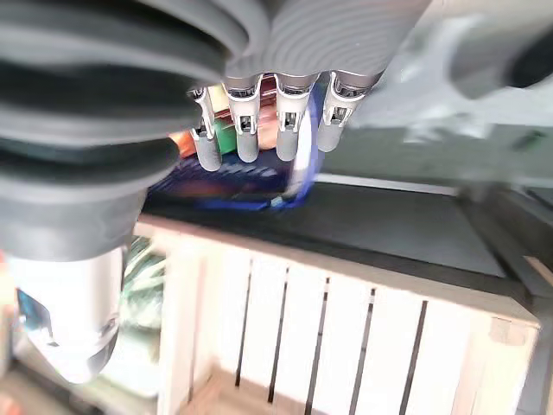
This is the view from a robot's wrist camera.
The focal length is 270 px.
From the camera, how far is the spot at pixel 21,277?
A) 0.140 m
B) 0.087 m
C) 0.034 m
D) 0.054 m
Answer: B
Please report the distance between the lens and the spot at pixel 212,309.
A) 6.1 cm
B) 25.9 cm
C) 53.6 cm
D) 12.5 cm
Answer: C
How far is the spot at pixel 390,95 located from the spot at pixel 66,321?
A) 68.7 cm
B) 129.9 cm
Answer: A
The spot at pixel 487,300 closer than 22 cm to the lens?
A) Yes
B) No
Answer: B
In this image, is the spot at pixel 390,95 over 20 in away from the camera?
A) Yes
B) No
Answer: A
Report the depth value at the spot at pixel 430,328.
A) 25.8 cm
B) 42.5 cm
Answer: B
